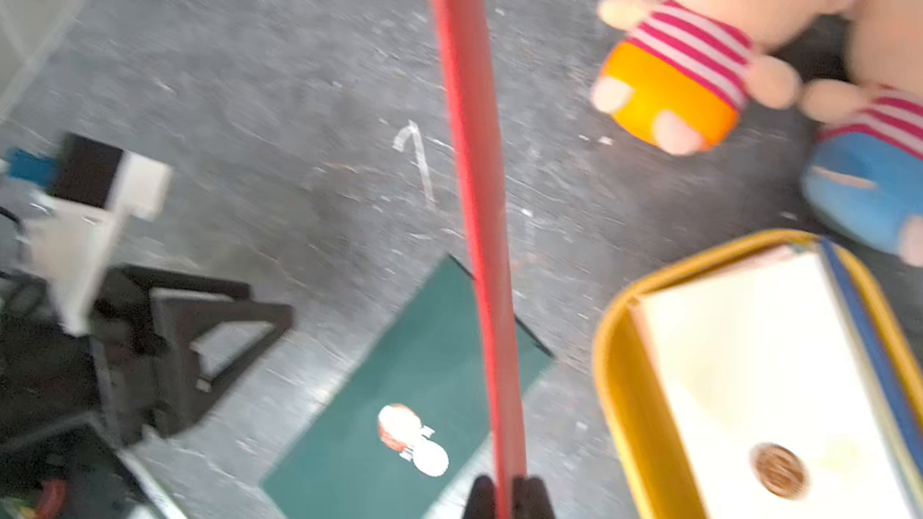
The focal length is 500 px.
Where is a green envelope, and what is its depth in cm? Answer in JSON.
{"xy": [353, 493], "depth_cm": 36.5}
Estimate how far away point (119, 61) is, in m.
0.45
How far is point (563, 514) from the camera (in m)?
0.34
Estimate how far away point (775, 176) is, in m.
0.35
